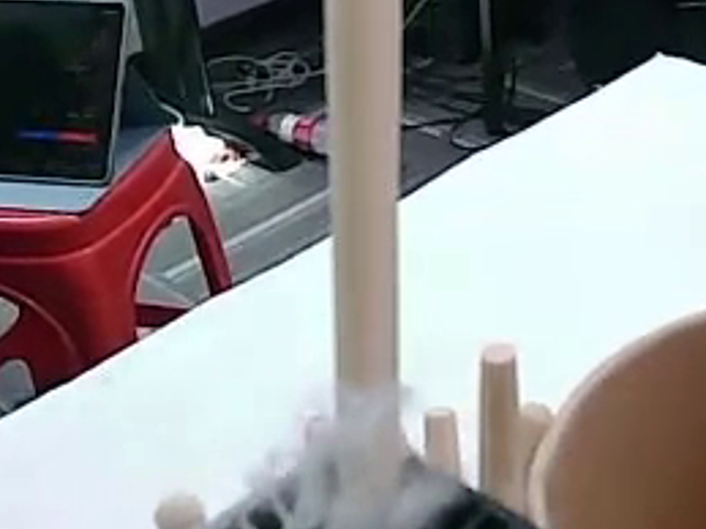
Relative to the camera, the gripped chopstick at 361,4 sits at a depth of 11 cm.
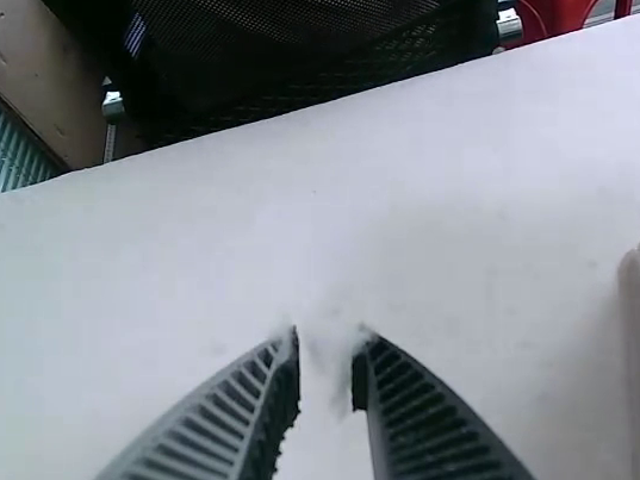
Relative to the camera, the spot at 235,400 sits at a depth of 11 cm.
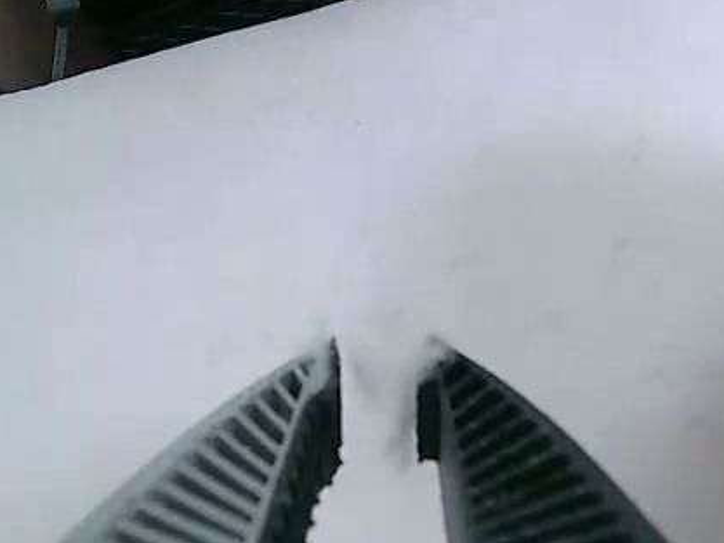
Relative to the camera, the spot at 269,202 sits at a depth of 32 cm.
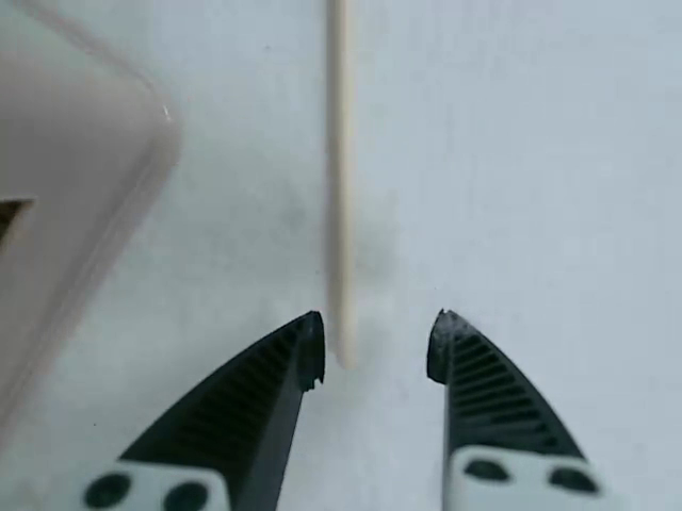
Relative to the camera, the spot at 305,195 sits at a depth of 14 cm.
